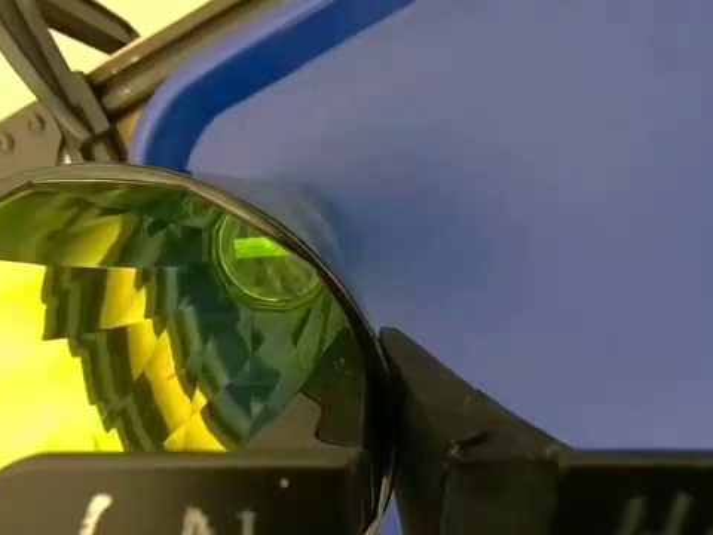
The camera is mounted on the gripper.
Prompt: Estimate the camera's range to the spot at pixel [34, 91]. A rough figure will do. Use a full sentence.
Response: The depth of the spot at pixel [34, 91] is 218 mm.

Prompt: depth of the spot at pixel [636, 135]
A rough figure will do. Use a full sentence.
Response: The spot at pixel [636, 135] lies at roughly 223 mm from the camera.

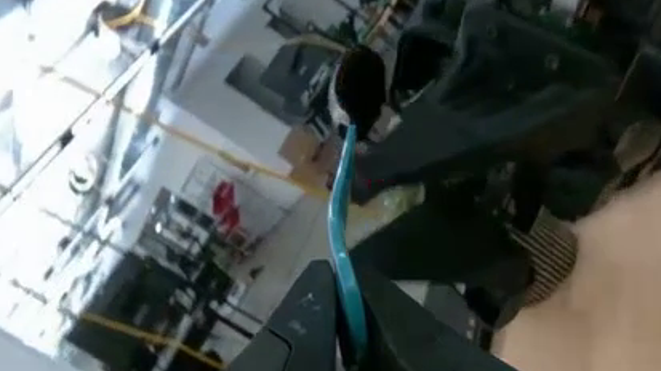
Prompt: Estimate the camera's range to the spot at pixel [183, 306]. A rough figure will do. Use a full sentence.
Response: The depth of the spot at pixel [183, 306] is 3068 mm.

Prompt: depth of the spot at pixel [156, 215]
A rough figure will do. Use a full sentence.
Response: The spot at pixel [156, 215] lies at roughly 4713 mm from the camera.

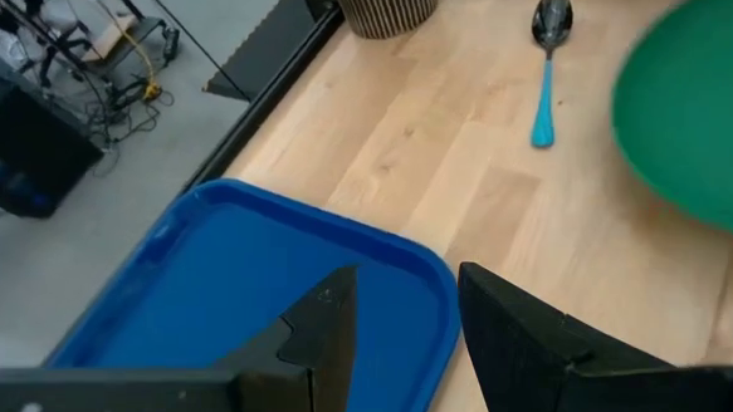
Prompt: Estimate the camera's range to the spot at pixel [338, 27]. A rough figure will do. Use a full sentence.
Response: The depth of the spot at pixel [338, 27] is 611 mm.

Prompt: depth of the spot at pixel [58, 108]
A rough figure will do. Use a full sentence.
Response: The spot at pixel [58, 108] lies at roughly 2208 mm from the camera.

